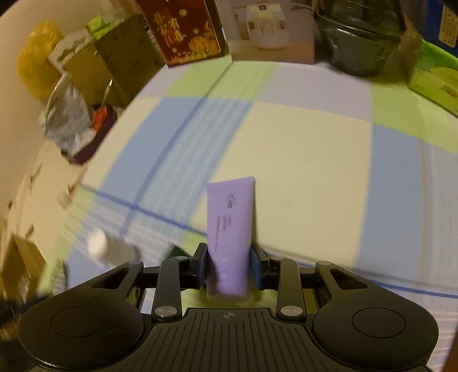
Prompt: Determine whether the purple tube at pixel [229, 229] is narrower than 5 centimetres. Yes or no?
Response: yes

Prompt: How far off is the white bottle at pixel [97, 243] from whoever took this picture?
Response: The camera is 15.2 centimetres from the white bottle at pixel [97, 243].

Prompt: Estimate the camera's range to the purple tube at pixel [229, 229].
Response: That's 13.6 centimetres.

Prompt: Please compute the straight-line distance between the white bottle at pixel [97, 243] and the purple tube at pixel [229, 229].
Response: My estimate is 11.2 centimetres.

